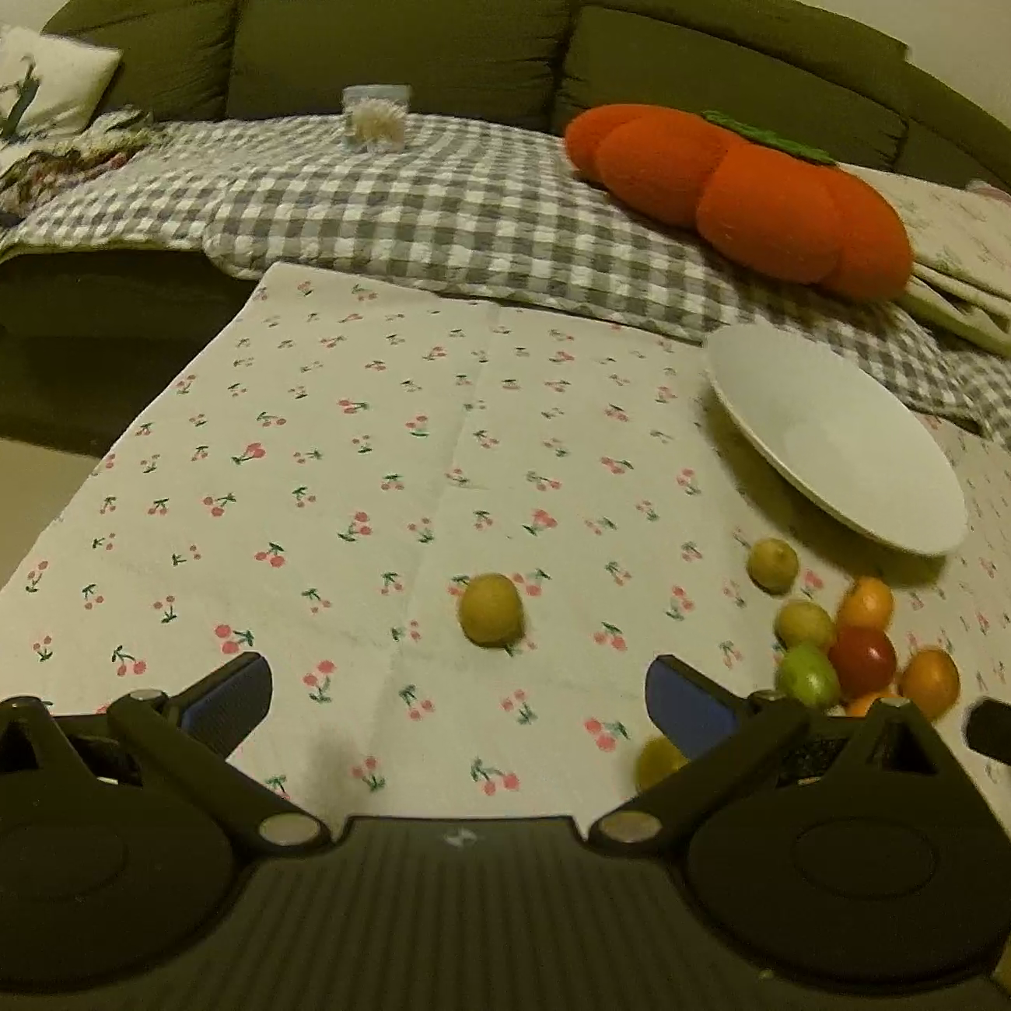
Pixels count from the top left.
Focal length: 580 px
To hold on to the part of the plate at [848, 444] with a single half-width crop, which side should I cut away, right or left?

Left.

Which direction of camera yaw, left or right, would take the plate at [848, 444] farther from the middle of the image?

Left.

